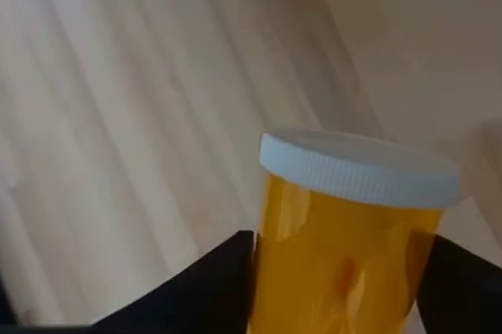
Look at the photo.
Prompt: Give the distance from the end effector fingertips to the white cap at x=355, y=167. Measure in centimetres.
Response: 4.1 centimeters

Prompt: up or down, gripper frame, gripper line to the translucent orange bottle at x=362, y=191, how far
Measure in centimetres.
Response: 2.8 centimeters up

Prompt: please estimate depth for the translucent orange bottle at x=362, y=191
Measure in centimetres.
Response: 7.6 centimeters

